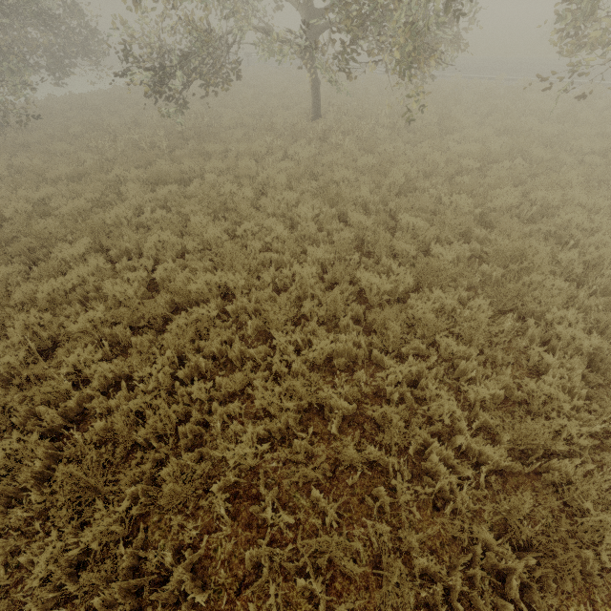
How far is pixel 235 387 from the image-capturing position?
4.50 metres

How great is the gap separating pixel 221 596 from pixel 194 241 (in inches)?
249

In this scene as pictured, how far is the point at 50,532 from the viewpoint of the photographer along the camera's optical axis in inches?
136

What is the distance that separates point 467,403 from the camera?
4.20m

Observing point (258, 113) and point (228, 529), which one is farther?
point (258, 113)

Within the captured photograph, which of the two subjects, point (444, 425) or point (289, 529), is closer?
point (289, 529)

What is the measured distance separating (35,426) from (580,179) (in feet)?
39.4

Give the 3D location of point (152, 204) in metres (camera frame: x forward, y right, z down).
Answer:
(8.62, -4.32, -2.84)

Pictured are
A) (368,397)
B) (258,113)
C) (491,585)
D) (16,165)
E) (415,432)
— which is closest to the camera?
(491,585)

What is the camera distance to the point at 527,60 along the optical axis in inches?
783

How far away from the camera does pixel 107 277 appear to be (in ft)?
21.6

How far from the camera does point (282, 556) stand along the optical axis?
3121 mm

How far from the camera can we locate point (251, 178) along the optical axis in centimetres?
921

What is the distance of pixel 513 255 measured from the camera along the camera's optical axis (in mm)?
5742

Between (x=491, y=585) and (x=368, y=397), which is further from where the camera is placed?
(x=368, y=397)

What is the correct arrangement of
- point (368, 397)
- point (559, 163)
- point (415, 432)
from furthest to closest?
point (559, 163), point (368, 397), point (415, 432)

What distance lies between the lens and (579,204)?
7.05 meters

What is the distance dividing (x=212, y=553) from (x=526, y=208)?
29.7 feet

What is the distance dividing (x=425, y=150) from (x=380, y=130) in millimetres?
2730

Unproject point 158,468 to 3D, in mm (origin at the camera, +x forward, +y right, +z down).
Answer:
(3621, -1737, 1929)

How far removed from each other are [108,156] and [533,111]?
16.8 m

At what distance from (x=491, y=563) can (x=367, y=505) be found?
1.22 metres

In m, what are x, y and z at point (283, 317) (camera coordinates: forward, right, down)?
(4.74, -0.35, 0.19)
